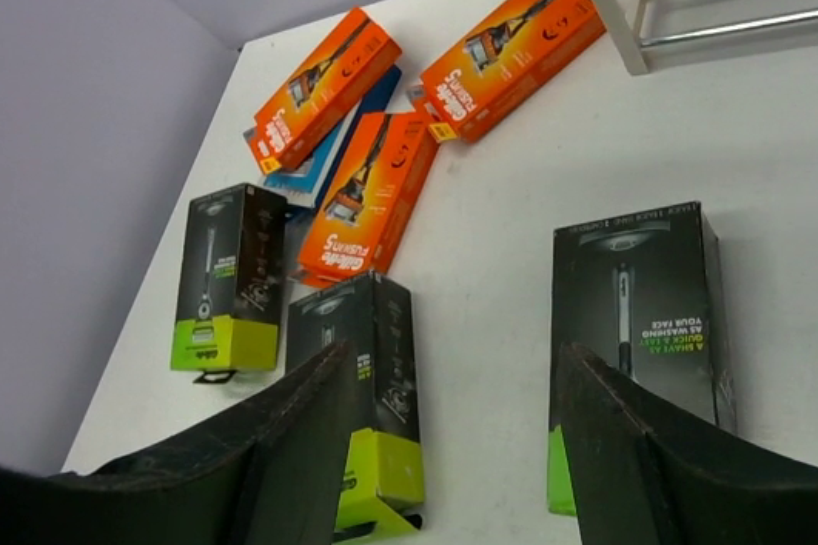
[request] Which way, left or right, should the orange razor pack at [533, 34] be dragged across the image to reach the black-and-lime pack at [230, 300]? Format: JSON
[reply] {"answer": "left"}
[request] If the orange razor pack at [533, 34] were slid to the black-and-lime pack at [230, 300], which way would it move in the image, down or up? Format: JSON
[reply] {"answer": "down"}
